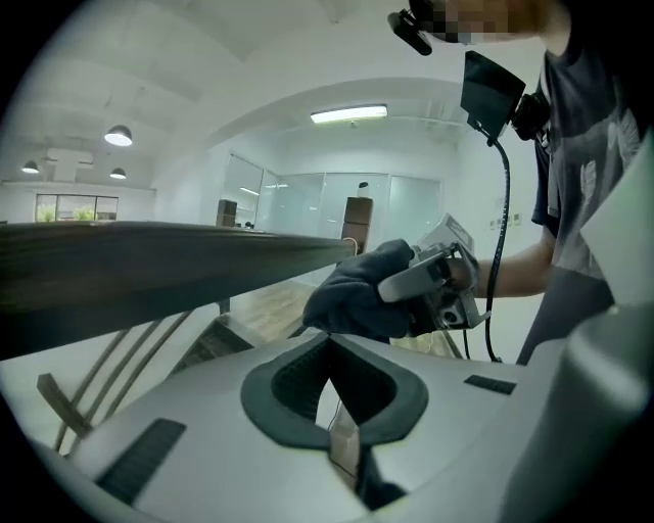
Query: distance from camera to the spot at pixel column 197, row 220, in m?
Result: Approximately 1.90 meters.
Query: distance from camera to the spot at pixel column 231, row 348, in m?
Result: Approximately 1.20 meters.
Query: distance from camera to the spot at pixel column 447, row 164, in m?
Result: Approximately 1.97 meters.
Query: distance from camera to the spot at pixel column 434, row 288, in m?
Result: Approximately 0.14 meters.
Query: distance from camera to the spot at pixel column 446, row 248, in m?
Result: Approximately 0.16 meters.
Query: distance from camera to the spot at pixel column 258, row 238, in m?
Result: Approximately 0.17 meters.
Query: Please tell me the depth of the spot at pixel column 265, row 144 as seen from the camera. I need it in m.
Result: Approximately 2.58 meters.
